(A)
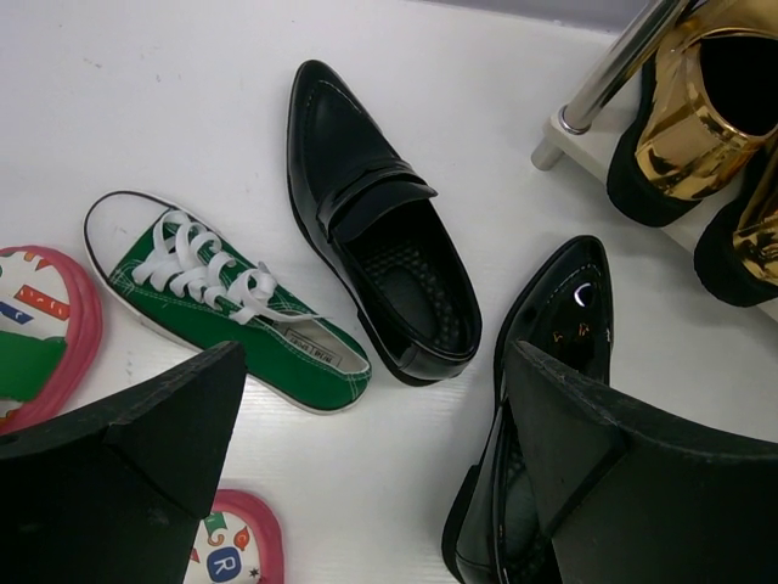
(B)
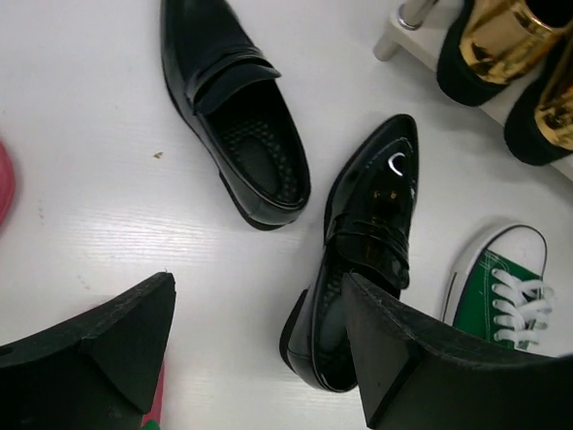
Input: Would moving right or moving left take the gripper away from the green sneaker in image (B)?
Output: left
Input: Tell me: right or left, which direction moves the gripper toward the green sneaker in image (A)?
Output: left
